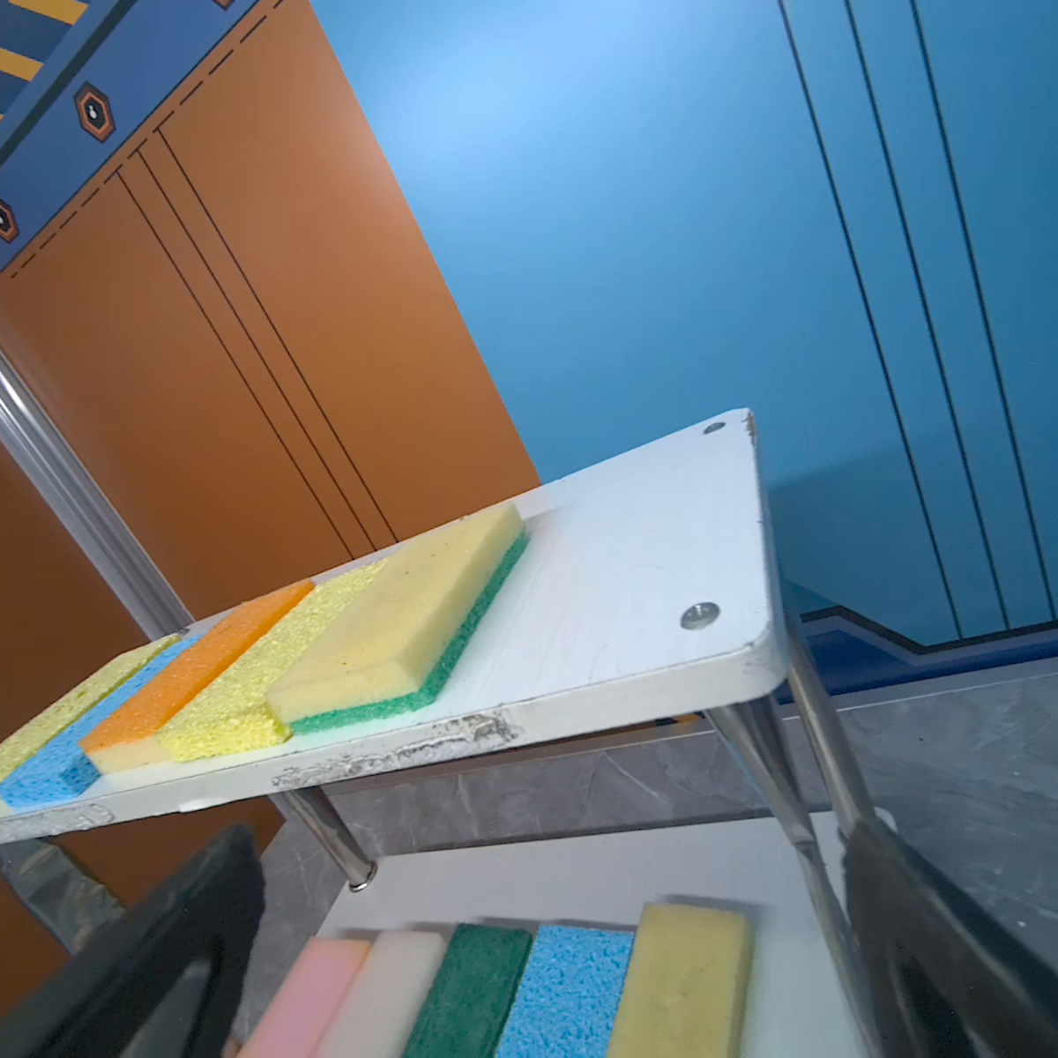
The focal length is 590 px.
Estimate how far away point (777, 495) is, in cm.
55.5
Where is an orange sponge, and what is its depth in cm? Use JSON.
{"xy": [122, 743], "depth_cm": 27.6}
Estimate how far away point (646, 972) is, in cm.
35.9
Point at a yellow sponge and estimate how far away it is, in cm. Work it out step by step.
Location: (686, 982)
Endpoints: (625, 979), (745, 993)
Apparent size = √((745 − 625)² + (993 − 979)²) = 121 px
Actual size ≈ 7.1 cm
Depth = focal length × actual size ÷ apparent size = 590 × 7.1 ÷ 121 = 34.6 cm
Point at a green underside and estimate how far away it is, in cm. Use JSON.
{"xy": [391, 707], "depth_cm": 20.6}
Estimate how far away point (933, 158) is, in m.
0.417
